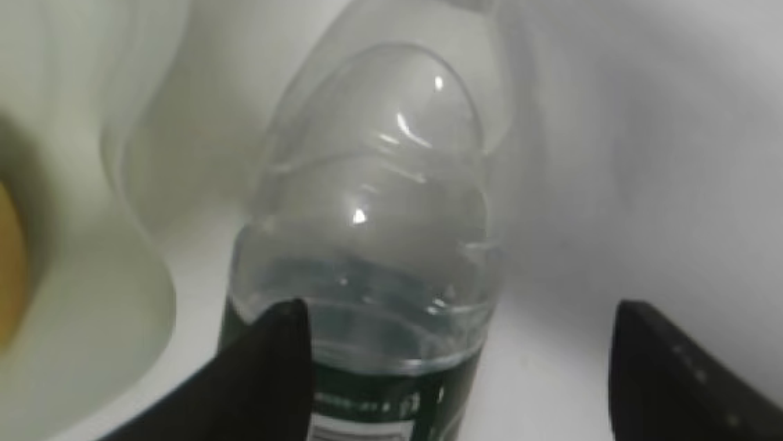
With depth held fixed, what translation aligns the gripper with the plate at (83, 68)?
9.4cm to the left, 3.4cm up.
Is the mango at (9, 262) less than 20cm away from the gripper tips or not? Reply YES or NO.
YES.
What forward advance puts the fingertips level with the plate at (83, 68)?
7.1cm.
